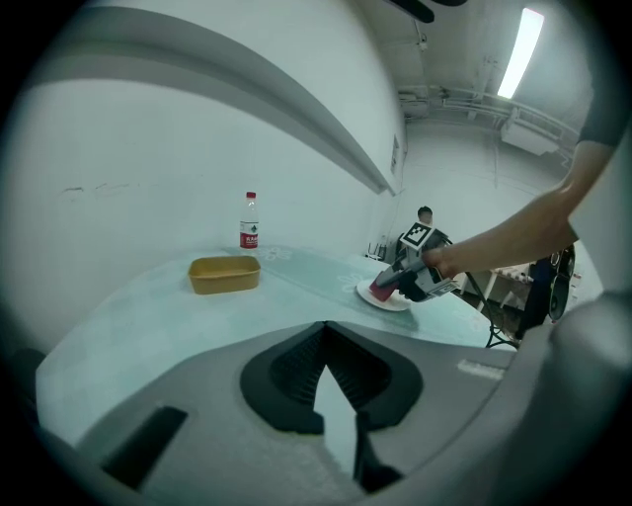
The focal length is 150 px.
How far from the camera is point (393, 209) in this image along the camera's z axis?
8.332 feet

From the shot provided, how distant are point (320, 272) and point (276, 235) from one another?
421 mm

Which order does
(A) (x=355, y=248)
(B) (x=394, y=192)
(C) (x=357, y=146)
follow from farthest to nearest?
(B) (x=394, y=192) > (A) (x=355, y=248) > (C) (x=357, y=146)

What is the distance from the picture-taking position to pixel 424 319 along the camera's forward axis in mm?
301

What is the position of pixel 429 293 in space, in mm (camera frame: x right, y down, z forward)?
(215, 80, 245)

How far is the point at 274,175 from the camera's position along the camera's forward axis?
682 millimetres

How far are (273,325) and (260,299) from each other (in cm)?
8.0

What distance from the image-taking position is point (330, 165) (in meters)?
1.015

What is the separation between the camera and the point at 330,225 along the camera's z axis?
122.9 cm

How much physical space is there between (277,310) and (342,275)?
10.76 inches

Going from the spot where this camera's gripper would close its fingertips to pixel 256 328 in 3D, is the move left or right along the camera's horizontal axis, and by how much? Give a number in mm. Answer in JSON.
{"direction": "left", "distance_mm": 112}

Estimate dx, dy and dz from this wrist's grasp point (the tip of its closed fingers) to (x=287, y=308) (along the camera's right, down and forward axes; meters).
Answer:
(-0.070, 0.064, 0.182)

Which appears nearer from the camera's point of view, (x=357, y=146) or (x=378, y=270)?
(x=378, y=270)

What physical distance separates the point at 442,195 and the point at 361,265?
2.647 meters

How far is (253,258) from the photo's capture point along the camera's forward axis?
1.301ft

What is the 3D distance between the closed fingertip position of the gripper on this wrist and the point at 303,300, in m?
0.228

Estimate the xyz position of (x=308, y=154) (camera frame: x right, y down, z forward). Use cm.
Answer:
(-5.8, -59.5, 81.9)

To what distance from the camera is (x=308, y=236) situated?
3.394 ft

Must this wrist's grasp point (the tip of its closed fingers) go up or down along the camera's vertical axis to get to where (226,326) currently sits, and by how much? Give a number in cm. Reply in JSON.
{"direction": "down", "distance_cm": 7.3}

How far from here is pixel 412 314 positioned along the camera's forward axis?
32.0 cm

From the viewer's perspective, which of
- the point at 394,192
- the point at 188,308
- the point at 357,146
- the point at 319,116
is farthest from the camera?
the point at 394,192

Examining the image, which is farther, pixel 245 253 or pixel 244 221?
pixel 245 253

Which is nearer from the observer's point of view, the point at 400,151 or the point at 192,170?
the point at 192,170

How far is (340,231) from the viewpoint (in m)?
1.402

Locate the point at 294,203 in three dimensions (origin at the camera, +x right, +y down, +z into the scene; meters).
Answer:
(-0.137, -0.287, 0.849)

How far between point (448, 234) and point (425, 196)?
0.797m

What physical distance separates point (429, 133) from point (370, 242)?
2.352 metres
